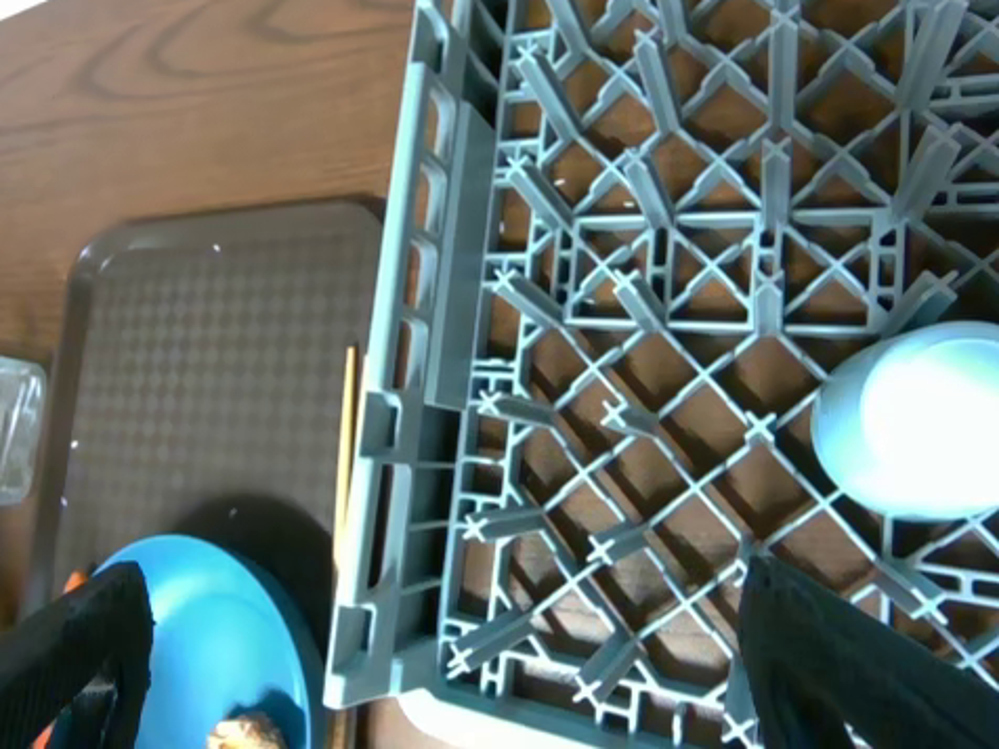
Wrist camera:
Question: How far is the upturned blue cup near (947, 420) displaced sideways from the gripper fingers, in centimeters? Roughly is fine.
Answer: Right 15 cm

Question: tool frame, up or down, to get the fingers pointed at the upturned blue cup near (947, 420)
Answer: Down

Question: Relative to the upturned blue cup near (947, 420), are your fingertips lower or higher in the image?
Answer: Lower

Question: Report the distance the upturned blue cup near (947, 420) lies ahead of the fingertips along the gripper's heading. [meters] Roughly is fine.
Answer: 0.11 m

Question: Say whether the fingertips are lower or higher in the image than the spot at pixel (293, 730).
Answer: Higher

